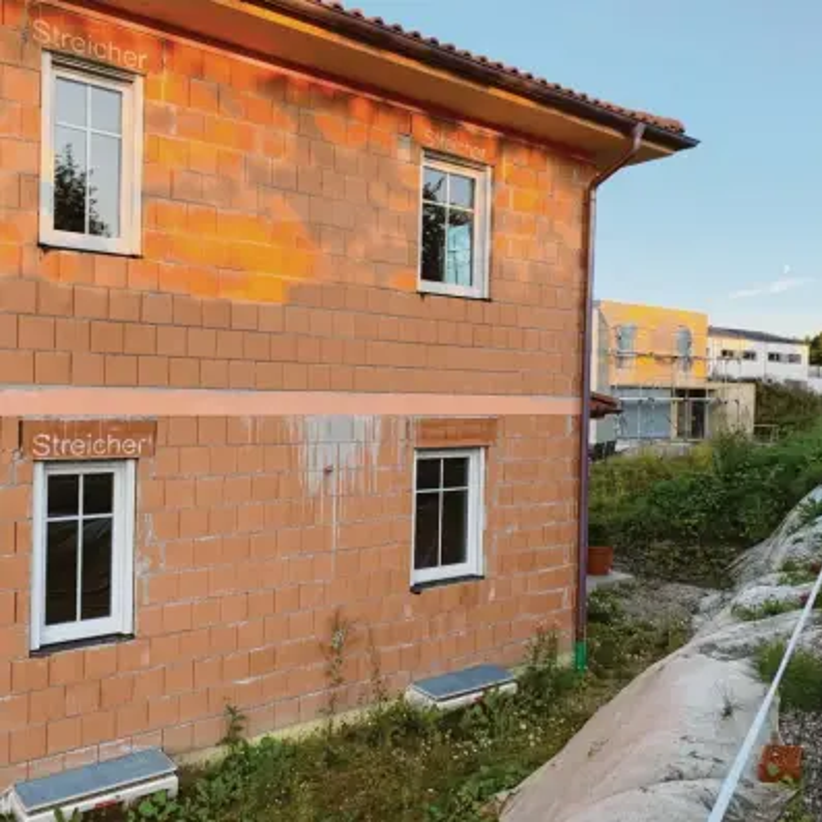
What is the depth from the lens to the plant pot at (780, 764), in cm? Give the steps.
Opposite edges: (758, 764), (802, 763)
Actual size across the line of sight: about 19.9 cm
Apparent size = sqrt((802 - 758)^2 + (764 - 763)^2) = 44 px
Focal length: about 850 px
Distance from the camera = focal length * actual size / apparent size = 850 * 19.9 / 44 = 384.4 cm
